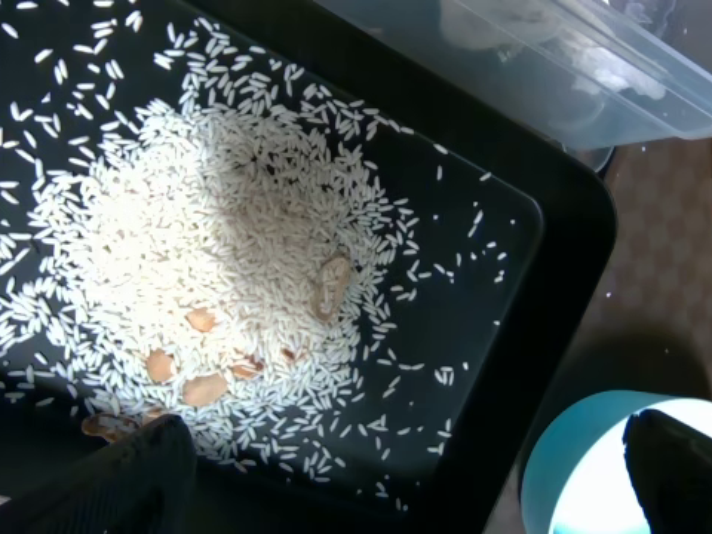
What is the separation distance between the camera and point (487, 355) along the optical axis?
226mm

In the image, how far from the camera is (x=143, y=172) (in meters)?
0.196

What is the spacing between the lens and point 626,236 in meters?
0.231

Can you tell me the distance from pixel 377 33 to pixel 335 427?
171 mm

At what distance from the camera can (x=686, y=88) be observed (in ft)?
0.397

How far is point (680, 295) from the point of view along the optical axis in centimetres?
23.9

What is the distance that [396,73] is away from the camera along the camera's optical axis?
0.591 ft

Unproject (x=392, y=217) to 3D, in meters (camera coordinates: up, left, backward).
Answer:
(0.022, -0.016, -0.212)

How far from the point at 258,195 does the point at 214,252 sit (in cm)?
3.0

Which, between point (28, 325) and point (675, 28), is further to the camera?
point (675, 28)

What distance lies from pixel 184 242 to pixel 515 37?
143mm

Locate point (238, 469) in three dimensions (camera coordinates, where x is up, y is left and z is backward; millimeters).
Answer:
(-88, 50, -213)

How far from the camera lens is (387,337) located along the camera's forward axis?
21.7 cm

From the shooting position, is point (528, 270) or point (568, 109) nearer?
point (568, 109)

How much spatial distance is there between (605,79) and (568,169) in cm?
5.0

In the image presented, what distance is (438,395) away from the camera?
0.224 metres

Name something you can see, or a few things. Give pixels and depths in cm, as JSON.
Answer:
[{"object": "light blue bowl", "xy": [579, 460], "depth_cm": 20.3}, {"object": "rice", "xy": [224, 254], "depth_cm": 20.2}]

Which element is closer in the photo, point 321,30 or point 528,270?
point 321,30
